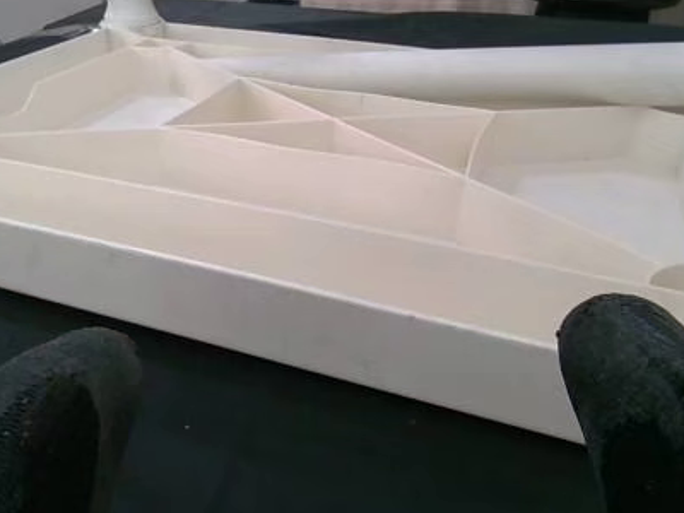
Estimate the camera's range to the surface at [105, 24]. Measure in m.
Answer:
About 0.554 meters from the camera.
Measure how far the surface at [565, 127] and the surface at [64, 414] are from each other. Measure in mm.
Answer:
About 373 millimeters, straight-line.
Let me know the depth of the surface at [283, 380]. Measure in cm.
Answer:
The depth is 24.1 centimeters.
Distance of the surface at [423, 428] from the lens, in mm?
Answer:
It's roughly 227 millimeters from the lens.
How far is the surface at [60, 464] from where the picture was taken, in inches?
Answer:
I'd estimate 2.8 inches.
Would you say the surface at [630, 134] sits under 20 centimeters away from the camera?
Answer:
no
